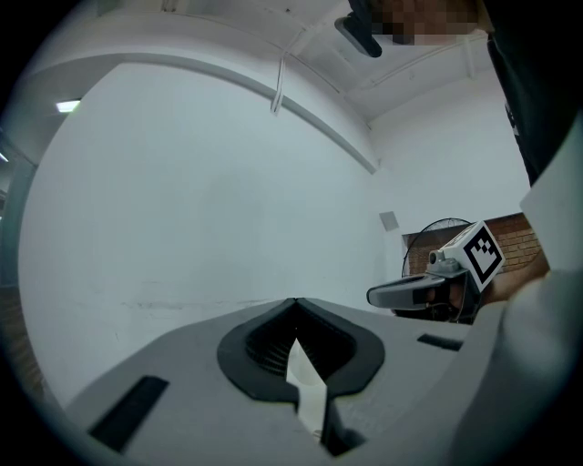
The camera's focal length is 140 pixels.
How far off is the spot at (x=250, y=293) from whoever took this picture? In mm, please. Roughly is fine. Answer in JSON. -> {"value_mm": 440}
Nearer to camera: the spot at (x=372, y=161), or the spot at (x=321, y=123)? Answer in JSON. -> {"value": "spot at (x=321, y=123)"}
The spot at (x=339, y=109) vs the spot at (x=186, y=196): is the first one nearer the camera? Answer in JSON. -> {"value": false}
